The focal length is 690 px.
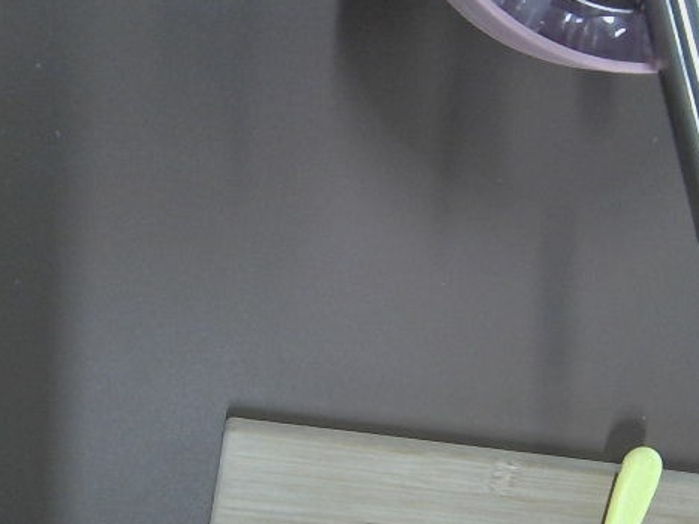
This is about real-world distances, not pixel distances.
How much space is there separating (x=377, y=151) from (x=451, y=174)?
0.039 meters

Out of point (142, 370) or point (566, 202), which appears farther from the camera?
point (566, 202)

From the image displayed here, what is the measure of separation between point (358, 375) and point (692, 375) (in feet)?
0.613

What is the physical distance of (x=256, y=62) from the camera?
13.01 inches

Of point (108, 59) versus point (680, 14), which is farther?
point (108, 59)

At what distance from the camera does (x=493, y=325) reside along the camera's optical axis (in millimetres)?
362

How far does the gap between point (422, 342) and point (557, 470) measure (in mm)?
102

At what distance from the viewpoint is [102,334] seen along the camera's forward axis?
1.084 feet

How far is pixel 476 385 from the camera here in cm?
36.3

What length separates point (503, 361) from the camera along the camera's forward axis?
365mm

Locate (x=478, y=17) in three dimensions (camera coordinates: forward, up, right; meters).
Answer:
(0.269, 0.093, 0.049)

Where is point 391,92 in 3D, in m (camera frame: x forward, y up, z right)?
(0.342, 0.083, 0.020)

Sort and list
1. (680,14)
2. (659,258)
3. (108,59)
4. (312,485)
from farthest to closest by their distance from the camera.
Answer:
1. (659,258)
2. (312,485)
3. (108,59)
4. (680,14)

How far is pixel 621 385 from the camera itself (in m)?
0.377

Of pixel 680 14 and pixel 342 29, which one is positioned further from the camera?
pixel 342 29

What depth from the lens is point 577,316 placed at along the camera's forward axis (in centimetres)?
36.9

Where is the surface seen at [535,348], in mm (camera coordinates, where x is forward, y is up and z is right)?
(367, -46, 98)

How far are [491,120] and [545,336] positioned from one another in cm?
11.6

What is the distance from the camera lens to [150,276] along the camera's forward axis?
332 mm

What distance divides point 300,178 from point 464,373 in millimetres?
132

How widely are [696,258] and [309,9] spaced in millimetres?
241

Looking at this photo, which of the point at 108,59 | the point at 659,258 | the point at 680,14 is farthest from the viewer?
the point at 659,258

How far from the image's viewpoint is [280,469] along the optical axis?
343mm
